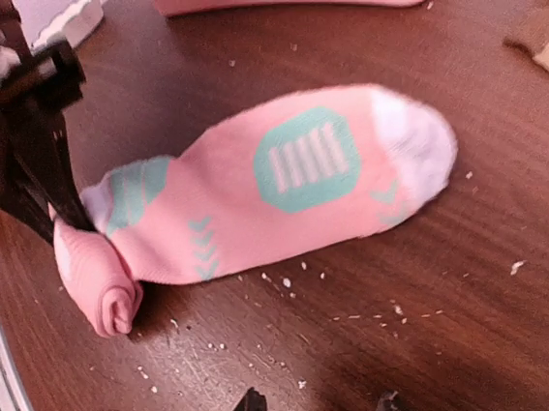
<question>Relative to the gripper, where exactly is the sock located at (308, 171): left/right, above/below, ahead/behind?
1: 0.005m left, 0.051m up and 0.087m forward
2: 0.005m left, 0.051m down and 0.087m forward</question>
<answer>1</answer>
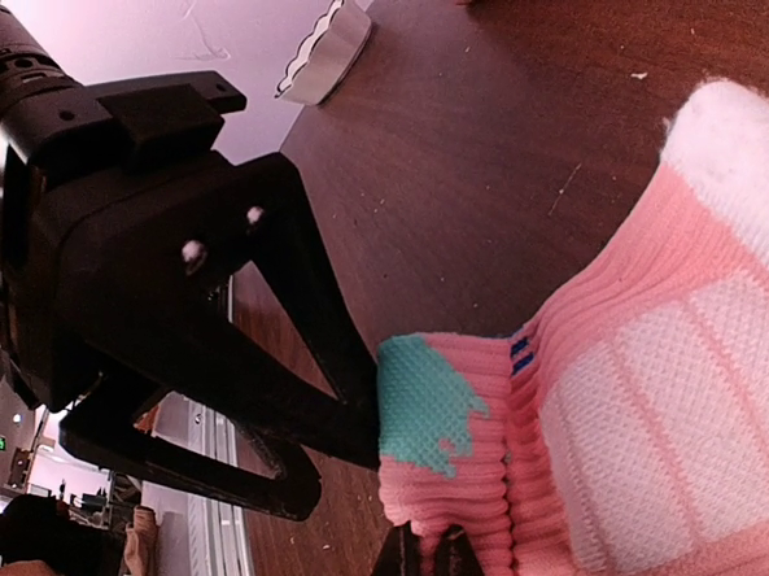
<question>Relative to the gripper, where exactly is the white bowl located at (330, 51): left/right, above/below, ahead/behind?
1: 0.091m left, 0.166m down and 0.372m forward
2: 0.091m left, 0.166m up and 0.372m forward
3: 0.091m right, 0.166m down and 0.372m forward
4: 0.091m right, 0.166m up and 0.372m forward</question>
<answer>2</answer>
